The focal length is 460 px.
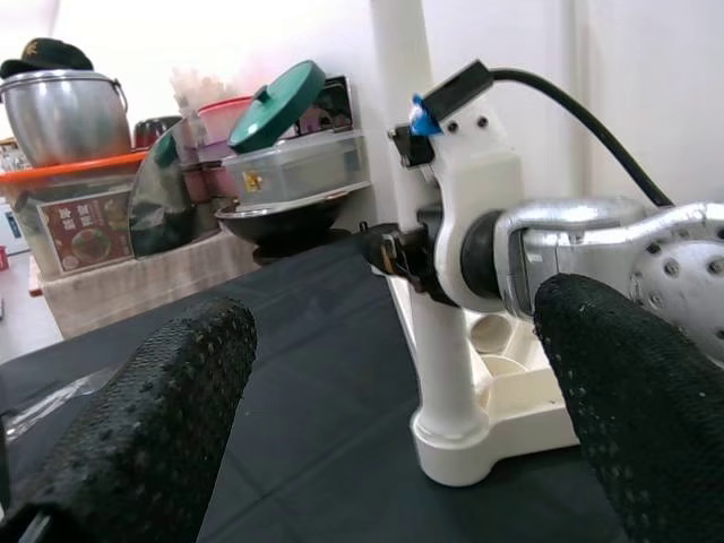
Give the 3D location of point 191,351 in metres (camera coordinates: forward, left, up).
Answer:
(0.073, 0.028, -0.013)

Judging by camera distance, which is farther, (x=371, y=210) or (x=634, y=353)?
(x=371, y=210)

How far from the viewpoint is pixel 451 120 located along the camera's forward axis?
0.768 ft

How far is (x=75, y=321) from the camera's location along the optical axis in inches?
44.25

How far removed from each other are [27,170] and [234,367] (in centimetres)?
126.8

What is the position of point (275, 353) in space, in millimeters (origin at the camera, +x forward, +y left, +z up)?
(551, 106, -100)

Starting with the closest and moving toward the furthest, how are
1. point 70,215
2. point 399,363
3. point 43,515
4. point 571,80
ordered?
point 43,515
point 399,363
point 571,80
point 70,215

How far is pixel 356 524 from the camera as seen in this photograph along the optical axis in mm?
305

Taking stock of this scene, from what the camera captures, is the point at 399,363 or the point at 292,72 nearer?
the point at 399,363

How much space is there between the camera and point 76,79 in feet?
3.716

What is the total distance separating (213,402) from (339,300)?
604mm

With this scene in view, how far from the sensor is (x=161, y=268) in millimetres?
1217

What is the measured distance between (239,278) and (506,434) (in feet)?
2.108

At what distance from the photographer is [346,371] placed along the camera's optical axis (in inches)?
19.26

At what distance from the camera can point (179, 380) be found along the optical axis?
6.8cm

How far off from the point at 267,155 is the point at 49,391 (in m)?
0.673

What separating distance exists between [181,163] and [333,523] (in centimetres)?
122.8

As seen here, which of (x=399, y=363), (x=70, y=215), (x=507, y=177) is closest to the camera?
(x=507, y=177)

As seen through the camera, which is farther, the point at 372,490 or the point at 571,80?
the point at 571,80

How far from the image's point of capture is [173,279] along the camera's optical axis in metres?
1.236

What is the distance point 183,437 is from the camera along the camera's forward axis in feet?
0.223

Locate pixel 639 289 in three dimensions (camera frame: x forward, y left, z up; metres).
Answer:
(0.172, -0.105, -0.007)

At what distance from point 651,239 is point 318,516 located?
271mm
